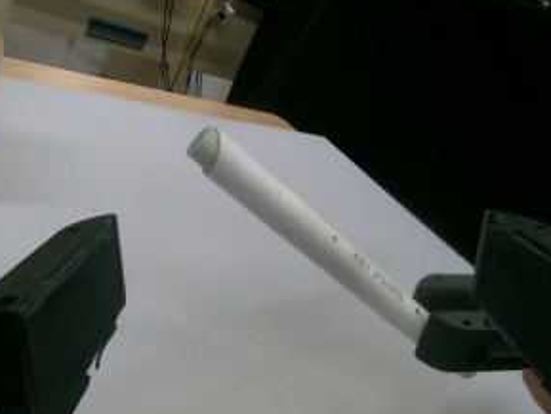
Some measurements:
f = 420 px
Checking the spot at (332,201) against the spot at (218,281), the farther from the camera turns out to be the spot at (332,201).
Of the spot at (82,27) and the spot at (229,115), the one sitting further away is the spot at (82,27).
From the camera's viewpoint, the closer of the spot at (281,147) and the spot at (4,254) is the spot at (4,254).
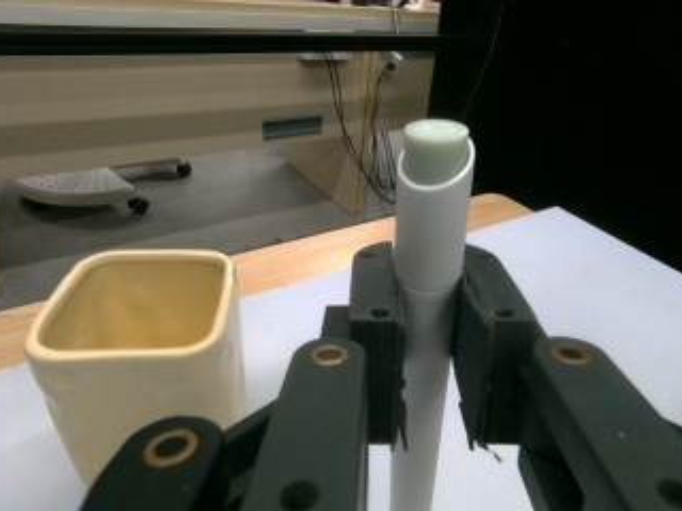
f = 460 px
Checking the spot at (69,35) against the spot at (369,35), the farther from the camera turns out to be the spot at (369,35).
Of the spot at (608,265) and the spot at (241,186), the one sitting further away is the spot at (241,186).
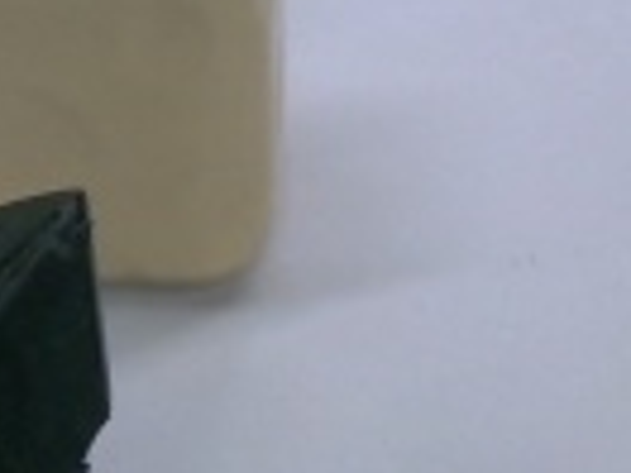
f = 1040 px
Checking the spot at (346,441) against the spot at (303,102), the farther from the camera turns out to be the spot at (303,102).
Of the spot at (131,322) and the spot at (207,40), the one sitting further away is the spot at (131,322).
